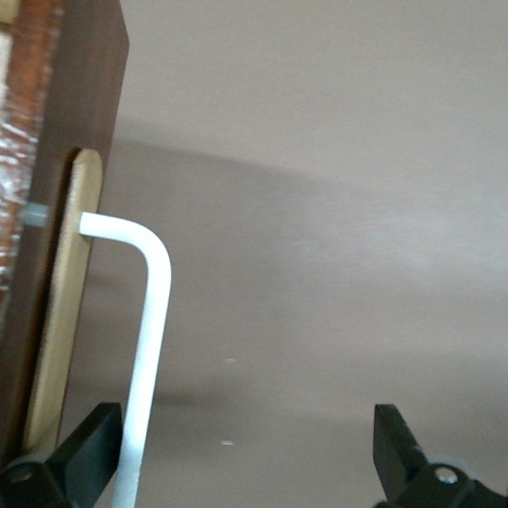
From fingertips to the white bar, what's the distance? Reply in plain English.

Approximately 9.3 cm.

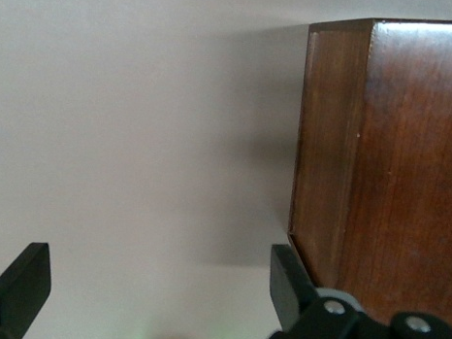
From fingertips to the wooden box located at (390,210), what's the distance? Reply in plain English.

Approximately 32.1 cm.

